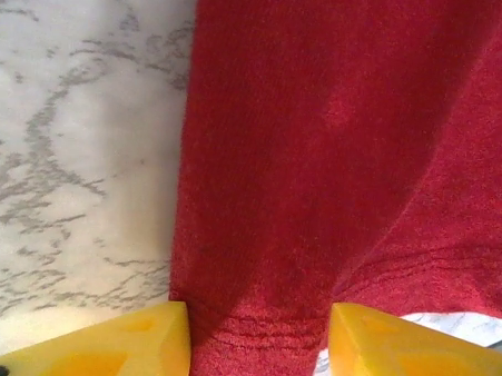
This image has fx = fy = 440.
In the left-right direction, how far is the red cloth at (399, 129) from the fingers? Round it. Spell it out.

three centimetres to the right

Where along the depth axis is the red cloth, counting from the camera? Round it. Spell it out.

nine centimetres

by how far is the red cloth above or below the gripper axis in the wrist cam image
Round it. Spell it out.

four centimetres up

